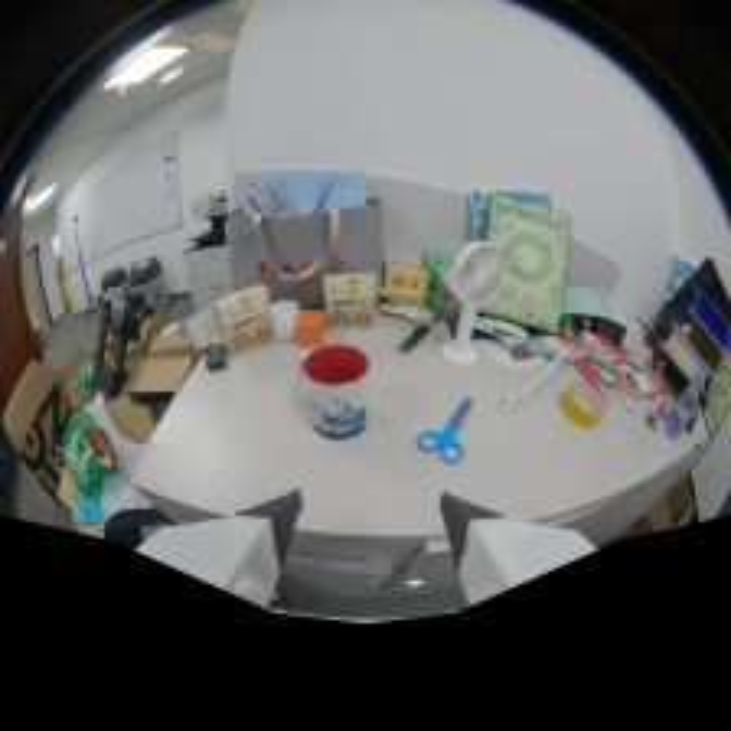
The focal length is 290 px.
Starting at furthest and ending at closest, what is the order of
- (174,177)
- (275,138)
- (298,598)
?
(174,177), (298,598), (275,138)

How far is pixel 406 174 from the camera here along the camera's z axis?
1.798ft

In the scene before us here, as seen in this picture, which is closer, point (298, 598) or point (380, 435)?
point (380, 435)

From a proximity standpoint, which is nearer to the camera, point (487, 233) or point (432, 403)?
point (432, 403)

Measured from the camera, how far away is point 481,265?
39.6cm

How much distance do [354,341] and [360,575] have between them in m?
0.488

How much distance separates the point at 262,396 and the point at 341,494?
0.673ft

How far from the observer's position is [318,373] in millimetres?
372

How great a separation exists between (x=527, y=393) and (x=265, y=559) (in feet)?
1.453

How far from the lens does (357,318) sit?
1.842 feet

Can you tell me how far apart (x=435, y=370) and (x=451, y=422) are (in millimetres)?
125

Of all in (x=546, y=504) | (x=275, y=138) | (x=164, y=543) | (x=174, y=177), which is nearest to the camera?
(x=164, y=543)

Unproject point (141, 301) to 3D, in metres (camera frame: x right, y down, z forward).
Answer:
(-2.095, -0.616, 1.995)

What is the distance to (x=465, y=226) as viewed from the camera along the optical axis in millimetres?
606

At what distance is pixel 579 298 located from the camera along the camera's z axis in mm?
577

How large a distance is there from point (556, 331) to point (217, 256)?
2.018 metres

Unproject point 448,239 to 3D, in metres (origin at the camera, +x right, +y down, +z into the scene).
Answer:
(0.202, -0.311, 0.626)

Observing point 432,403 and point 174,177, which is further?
point 174,177

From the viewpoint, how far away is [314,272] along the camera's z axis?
0.547 m

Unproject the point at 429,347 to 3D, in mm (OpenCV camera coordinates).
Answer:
(120, -38, 530)

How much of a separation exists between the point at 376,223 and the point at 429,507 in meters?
0.502

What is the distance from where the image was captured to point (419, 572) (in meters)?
0.408

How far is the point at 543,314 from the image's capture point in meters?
0.525
